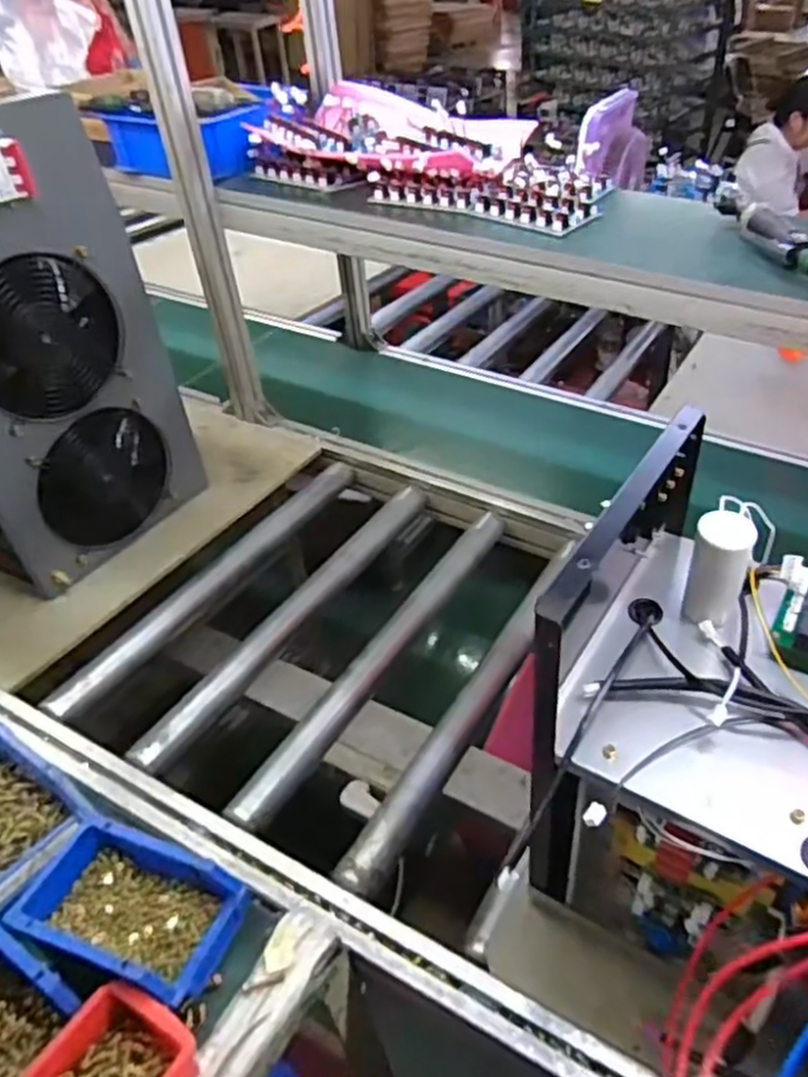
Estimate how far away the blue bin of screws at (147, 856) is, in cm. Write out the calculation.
Edge pixels: (33, 879), (223, 964)
True size ≈ 18.1 cm
Size in pixels = sqrt((223 - 33)^2 + (964 - 879)^2) = 208 px
Focal length ≈ 730 px
Depth = focal length * true size / size in pixels = 730 * 18.1 / 208 = 63.5 cm
